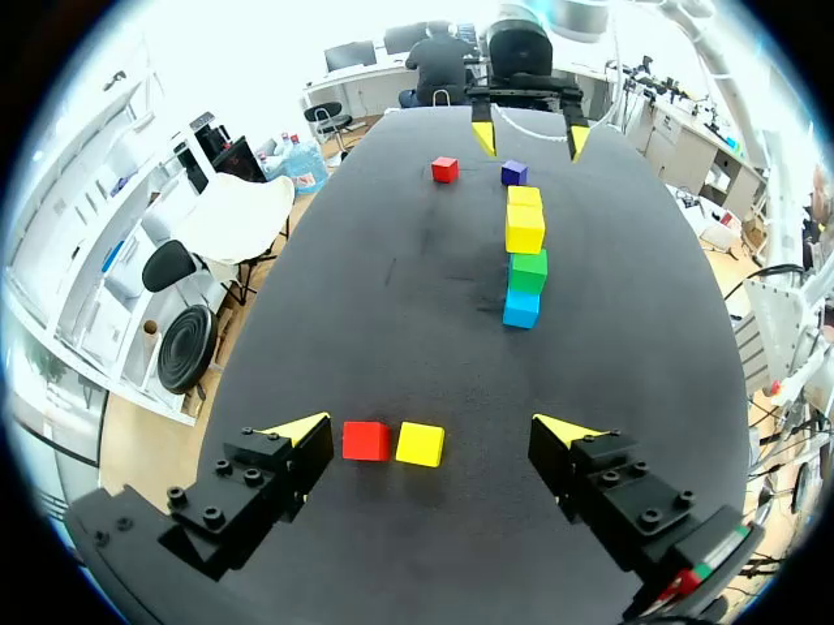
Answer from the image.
How wide do my fingers need to spread to hold the blue cube at x=523, y=305? I need it in cm. Roughly is fine. 3
Depth of the blue cube at x=523, y=305 from the viewer? I need it in cm. Roughly is fine. 23
what is distance of the yellow cube at x=421, y=442 to the camera
I need it in cm. Roughly is fine. 19
